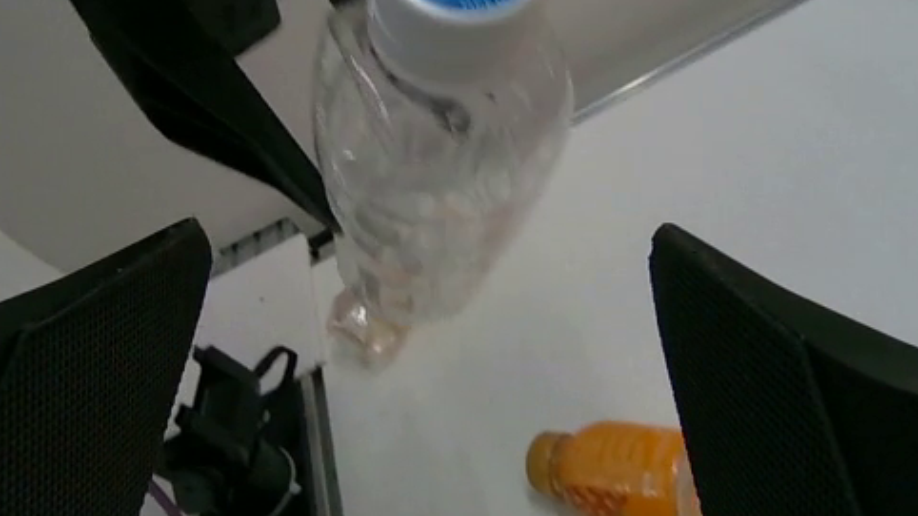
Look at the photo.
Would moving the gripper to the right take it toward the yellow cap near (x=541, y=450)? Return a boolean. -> true
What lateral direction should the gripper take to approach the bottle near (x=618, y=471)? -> right
